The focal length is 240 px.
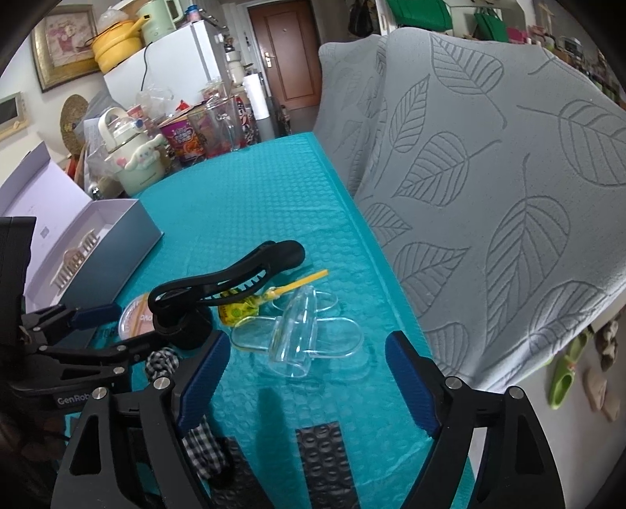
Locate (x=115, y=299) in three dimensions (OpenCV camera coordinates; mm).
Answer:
(-217, 36, 207)

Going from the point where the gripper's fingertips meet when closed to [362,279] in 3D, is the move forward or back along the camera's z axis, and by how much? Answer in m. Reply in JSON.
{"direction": "forward", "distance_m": 0.031}

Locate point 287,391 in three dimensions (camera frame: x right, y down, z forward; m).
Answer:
(-0.012, 0.071, 0.126)

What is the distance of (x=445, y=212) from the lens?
0.25m

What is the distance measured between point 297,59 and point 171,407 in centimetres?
406.5

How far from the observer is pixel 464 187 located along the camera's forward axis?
220 millimetres

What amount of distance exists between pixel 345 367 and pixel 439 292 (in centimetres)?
19.4

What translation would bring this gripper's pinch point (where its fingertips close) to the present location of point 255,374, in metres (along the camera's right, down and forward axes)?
(-0.033, 0.030, 0.007)

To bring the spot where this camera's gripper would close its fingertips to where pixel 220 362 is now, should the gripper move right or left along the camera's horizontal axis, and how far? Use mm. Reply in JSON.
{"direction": "left", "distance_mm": 40}

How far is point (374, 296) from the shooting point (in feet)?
0.49

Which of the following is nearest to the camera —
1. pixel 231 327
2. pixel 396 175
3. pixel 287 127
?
pixel 231 327

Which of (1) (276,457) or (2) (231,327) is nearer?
(1) (276,457)

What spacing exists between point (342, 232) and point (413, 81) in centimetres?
26.9

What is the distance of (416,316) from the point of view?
11.52 inches

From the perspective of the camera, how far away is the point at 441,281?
0.26 m

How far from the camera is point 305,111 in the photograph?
3051mm

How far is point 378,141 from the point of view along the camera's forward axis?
0.34 metres

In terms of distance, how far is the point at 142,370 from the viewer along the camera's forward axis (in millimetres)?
147

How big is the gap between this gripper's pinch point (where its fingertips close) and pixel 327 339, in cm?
1.6

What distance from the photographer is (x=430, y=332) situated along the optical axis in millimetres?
269

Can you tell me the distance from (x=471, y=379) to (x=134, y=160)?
23.55 inches

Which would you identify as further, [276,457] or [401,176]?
[401,176]

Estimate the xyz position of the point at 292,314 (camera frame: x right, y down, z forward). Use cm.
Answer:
(-0.9, 2.8, 14.1)

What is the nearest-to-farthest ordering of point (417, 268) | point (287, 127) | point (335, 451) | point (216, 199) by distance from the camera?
point (335, 451), point (216, 199), point (417, 268), point (287, 127)

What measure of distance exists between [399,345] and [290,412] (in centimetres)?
7.2

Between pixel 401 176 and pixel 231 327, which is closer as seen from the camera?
pixel 231 327

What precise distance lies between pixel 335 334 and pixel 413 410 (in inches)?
2.89
